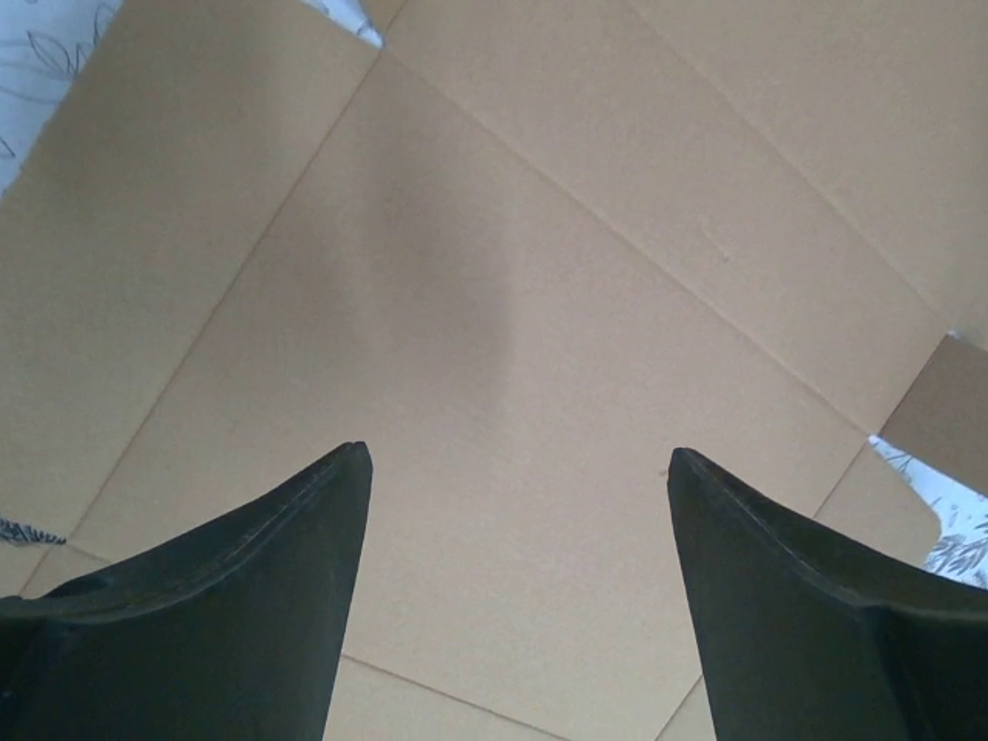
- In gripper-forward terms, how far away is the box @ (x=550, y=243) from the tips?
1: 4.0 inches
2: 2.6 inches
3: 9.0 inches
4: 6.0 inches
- 1
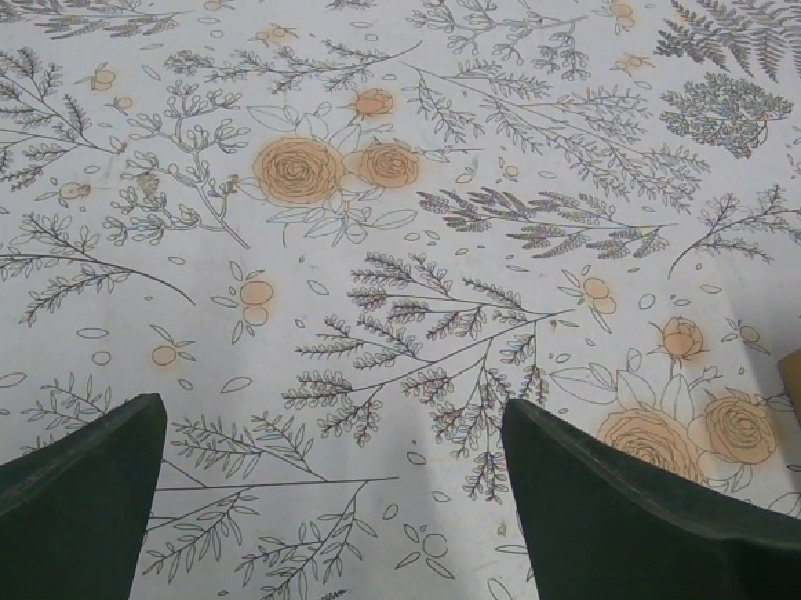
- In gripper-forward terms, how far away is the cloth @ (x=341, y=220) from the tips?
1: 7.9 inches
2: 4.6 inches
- 2
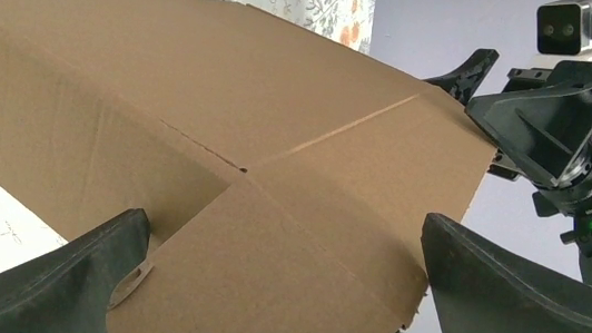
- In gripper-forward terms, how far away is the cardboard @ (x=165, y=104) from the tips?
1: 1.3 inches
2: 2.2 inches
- 1
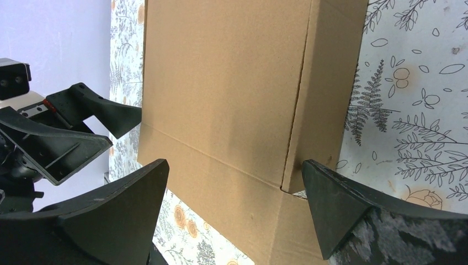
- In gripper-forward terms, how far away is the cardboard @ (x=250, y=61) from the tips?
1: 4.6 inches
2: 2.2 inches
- 2
